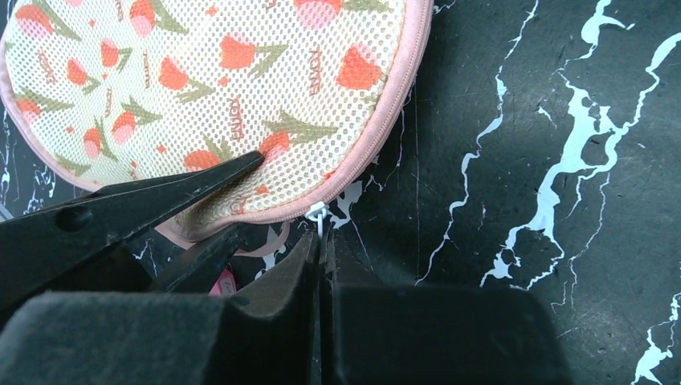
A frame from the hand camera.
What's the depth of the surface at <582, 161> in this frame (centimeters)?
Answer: around 14.4 cm
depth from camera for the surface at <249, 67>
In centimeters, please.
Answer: around 16.2 cm
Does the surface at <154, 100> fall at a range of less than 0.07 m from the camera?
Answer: nope
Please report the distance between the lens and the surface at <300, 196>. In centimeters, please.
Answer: around 13.9 cm
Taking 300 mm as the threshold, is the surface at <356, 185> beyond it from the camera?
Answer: nope
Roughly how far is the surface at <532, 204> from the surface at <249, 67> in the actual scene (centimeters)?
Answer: around 14.4 cm
